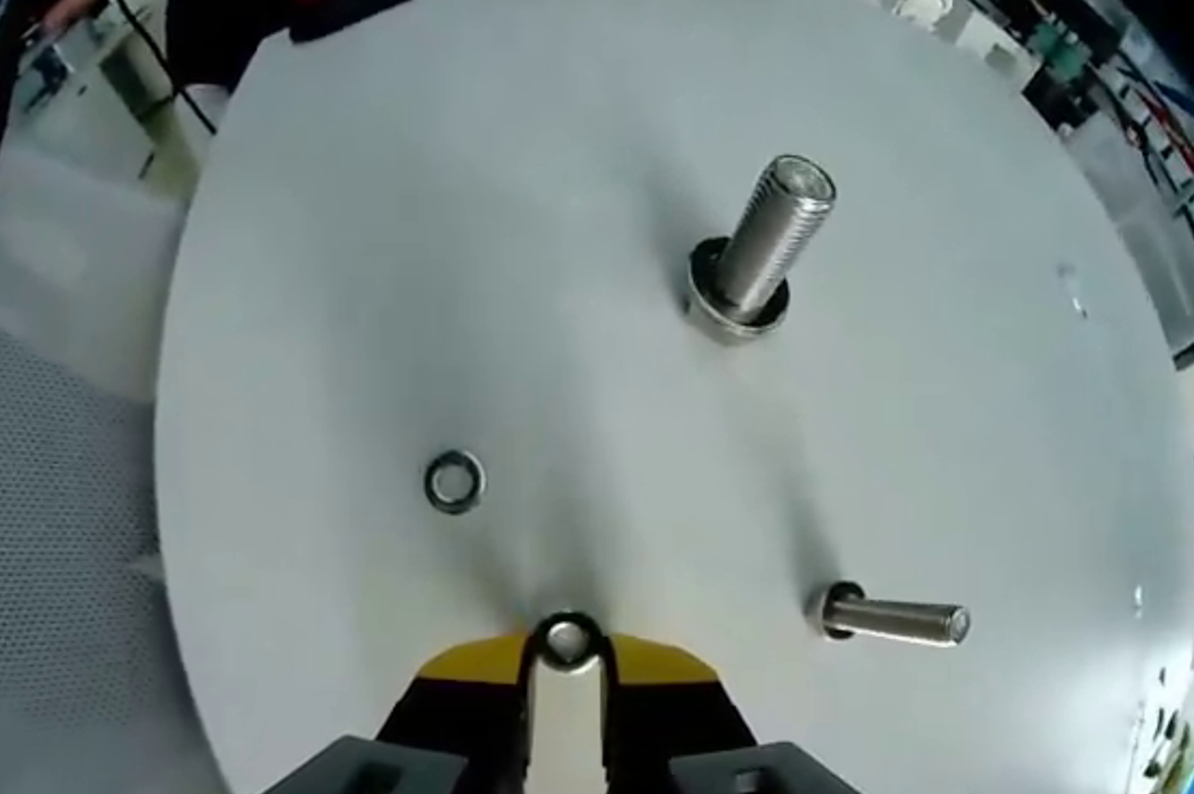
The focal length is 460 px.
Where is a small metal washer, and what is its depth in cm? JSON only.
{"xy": [454, 460], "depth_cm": 13.4}
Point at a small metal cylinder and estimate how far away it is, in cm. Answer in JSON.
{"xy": [795, 193], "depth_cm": 8.2}
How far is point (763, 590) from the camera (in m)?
0.122
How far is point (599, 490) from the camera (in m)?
0.131
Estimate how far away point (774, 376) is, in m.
0.139
